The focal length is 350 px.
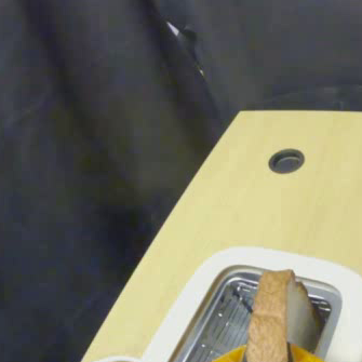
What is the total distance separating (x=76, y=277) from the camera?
66.7 cm

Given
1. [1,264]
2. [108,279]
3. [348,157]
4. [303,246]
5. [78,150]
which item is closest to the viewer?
[303,246]

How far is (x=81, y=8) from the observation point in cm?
54.7

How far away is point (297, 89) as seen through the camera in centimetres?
68.5

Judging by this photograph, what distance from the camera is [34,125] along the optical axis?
0.57 meters

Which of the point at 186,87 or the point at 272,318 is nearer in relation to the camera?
the point at 272,318

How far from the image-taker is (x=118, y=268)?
73.8 cm

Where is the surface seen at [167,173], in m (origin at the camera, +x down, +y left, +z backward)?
(-0.019, 0.031, -0.751)

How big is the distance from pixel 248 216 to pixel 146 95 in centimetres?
35.2

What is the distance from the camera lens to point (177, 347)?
0.613 ft

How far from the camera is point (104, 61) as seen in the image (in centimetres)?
60.9

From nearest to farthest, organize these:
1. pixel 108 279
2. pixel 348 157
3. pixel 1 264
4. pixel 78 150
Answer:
pixel 348 157, pixel 1 264, pixel 78 150, pixel 108 279

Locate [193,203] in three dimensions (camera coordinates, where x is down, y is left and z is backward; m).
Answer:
(0.039, -0.019, -0.541)

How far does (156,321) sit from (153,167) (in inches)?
15.95

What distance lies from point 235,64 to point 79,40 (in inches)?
12.44

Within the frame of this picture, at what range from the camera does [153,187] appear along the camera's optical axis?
2.479 ft

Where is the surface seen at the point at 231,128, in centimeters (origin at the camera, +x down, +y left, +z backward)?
(-11.9, -9.5, -67.8)

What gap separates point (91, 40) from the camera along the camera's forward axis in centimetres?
58.3

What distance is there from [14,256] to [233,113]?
1.817ft

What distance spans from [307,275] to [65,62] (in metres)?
0.57

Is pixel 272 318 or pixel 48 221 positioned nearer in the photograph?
pixel 272 318

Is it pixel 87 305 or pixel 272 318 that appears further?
pixel 87 305

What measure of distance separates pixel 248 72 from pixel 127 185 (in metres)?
0.36
